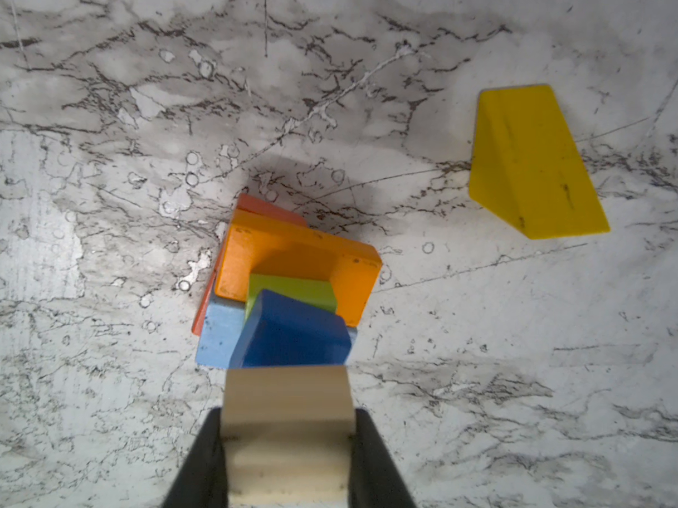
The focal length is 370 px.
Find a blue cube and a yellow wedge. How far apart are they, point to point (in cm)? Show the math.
Blue cube: pixel (292, 340), depth ≈ 11.0 cm
Yellow wedge: pixel (535, 163), depth ≈ 13.3 cm
Gap in the image plane ≈ 10.2 cm
Depth gap = 13.3 - 11.0 = 2.3 cm
Straight-line distance = √(gap in the image plane² + depth gap²) = √(10.2² + 2.3²) = 10.5 cm
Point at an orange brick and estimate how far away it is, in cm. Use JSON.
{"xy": [292, 258], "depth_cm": 13.5}
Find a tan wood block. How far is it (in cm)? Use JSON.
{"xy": [286, 435], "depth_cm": 8.3}
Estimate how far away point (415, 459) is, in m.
0.219
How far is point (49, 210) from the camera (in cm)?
15.4
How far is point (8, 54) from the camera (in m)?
0.133
